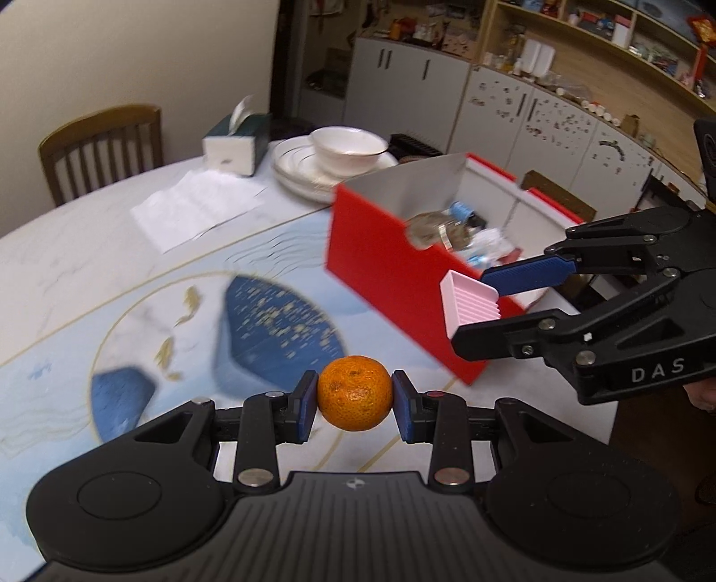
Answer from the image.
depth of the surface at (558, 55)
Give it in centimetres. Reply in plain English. Depth: 136.2 centimetres.
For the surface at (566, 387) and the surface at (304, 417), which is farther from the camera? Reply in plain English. The surface at (566, 387) is the more distant one.
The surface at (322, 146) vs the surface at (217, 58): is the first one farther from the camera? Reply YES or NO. NO
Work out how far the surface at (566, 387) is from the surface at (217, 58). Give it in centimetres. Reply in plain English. Just about 137.9 centimetres.
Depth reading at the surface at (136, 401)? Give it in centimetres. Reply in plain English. I'd say 23.5 centimetres.
